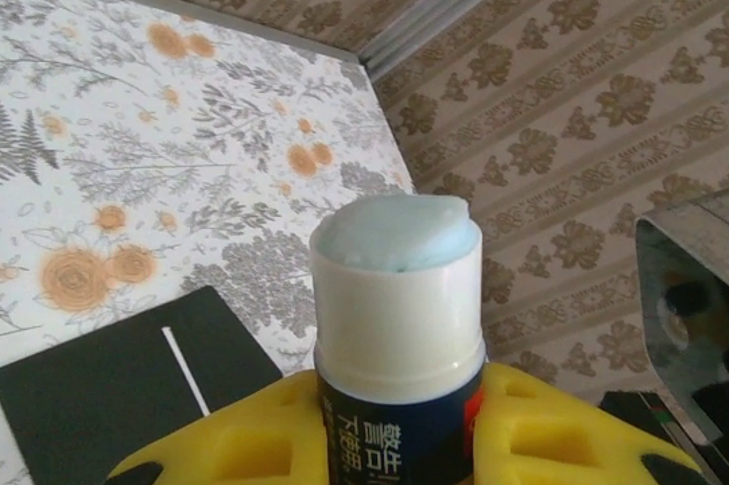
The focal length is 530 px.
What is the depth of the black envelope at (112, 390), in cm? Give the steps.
Real span ≈ 16.3 cm
Endpoints: (21, 451), (230, 311)
Span in pixels = √((230 − 21)² + (451 − 311)²) = 252 px
Distance = focal length × real span ÷ span in pixels = 530 × 16.3 ÷ 252 = 34.3 cm
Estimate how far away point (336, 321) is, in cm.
6.8
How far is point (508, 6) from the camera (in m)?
0.740
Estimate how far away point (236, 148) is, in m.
0.525
